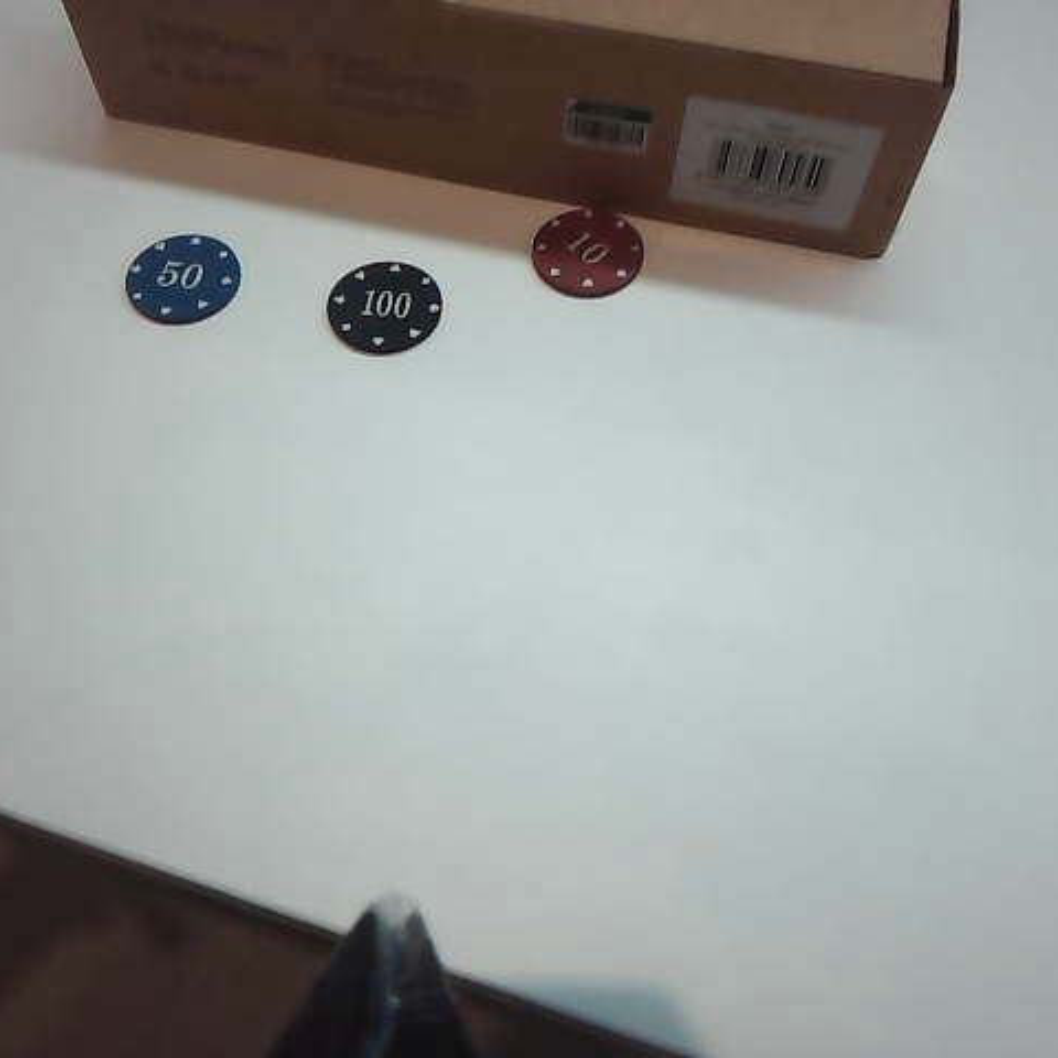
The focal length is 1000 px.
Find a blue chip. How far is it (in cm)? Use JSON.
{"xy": [186, 276], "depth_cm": 34.2}
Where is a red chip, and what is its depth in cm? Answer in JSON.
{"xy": [587, 252], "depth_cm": 34.4}
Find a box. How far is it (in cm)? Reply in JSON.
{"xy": [772, 120], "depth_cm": 30.8}
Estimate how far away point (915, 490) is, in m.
0.30
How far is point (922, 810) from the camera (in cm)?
25.3
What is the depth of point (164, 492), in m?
0.30
